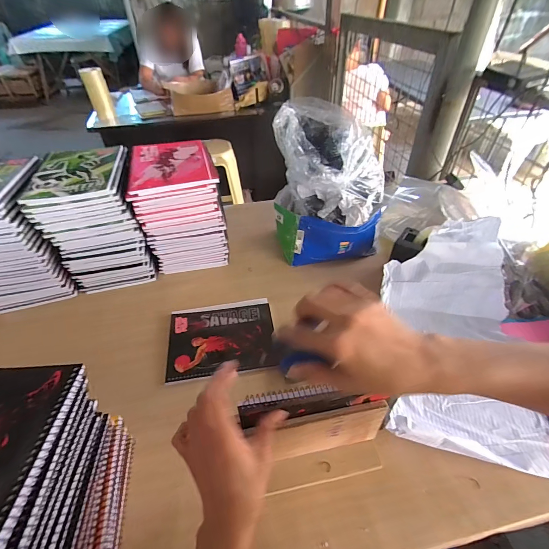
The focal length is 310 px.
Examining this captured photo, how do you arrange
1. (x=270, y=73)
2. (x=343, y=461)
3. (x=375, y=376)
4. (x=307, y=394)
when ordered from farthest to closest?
(x=270, y=73), (x=343, y=461), (x=307, y=394), (x=375, y=376)

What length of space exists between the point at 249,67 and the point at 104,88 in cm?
99.6

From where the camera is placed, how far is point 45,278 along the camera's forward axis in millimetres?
656

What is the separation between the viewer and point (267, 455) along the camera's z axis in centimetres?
31.4

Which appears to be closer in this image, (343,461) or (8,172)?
(343,461)

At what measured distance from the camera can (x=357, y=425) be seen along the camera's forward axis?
0.411 m

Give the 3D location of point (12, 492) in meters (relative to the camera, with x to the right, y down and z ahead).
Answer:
(-0.190, 0.158, 0.227)

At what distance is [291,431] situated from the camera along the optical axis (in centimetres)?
36.9

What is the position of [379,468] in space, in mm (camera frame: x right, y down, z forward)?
(143, 264, 423)

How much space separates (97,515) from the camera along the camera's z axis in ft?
1.065

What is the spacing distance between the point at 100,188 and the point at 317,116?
1.454ft

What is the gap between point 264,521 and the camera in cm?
39.3

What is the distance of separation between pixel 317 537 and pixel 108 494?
0.824ft

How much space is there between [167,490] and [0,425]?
0.237 metres

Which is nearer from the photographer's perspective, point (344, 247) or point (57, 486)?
point (57, 486)

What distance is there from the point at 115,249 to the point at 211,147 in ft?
5.345

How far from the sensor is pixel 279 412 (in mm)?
346

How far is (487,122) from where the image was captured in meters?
0.863

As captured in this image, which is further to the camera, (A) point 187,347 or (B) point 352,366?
(A) point 187,347

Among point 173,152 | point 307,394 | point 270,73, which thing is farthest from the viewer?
point 270,73

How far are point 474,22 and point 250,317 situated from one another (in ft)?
3.120

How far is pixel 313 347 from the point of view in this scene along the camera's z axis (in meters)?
0.274

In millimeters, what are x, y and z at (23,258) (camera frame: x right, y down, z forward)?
(-491, -31, 609)
